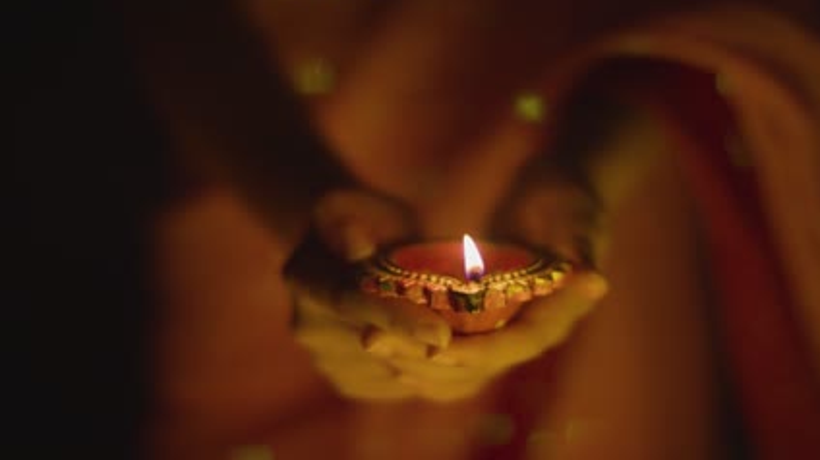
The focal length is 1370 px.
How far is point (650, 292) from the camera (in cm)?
72.9
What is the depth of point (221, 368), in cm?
72.1
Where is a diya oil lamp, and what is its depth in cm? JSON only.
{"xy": [465, 279], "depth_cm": 54.4}
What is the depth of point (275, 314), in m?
0.73
